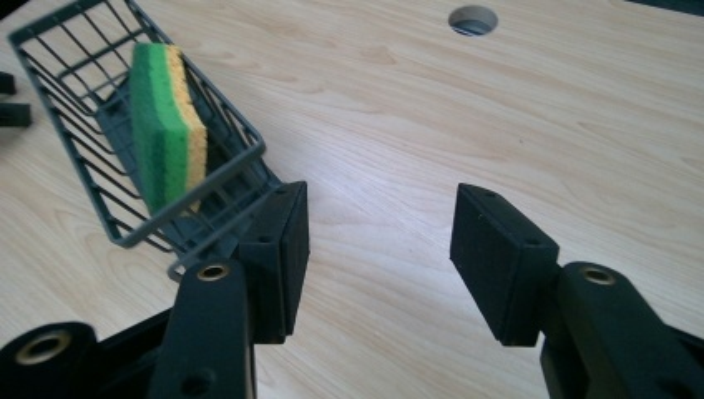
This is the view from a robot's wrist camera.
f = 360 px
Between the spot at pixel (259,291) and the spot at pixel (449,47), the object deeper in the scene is the spot at pixel (449,47).
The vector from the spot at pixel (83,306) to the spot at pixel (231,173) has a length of 0.186 metres.
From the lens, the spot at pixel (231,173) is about 0.193 metres away.
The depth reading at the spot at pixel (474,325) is 0.236 metres.
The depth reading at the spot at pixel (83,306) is 0.272 metres.
